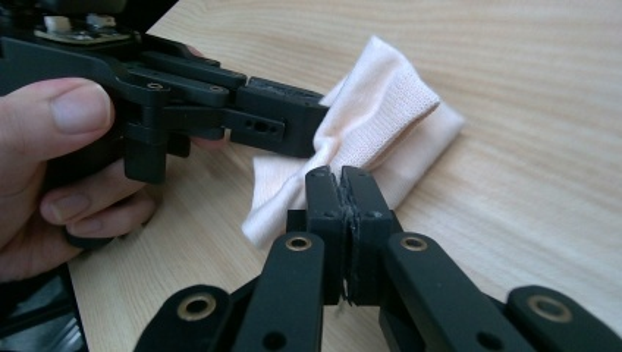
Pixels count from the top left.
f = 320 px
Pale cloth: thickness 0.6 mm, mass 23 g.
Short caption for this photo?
Two black grippers handling pale fabric
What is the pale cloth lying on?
A wooden table
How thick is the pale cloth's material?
The pale cloth's material is 0.6 mm thick.
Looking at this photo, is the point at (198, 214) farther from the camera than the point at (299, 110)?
Yep
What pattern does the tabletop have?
Light wood grain
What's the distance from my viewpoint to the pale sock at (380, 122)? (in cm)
About 10.1 cm
